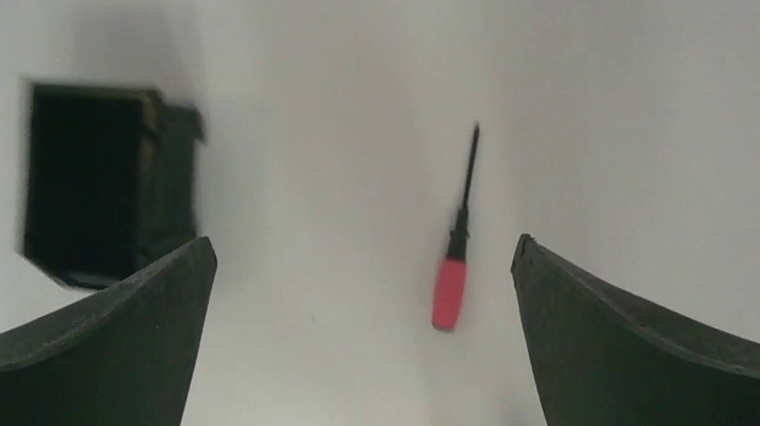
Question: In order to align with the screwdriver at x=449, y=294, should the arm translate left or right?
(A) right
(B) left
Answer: A

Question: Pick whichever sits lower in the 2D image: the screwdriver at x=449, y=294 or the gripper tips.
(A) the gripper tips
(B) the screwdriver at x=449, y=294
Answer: B

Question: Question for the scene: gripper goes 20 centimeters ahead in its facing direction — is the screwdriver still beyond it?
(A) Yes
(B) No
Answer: B

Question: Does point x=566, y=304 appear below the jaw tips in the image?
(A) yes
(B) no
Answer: A

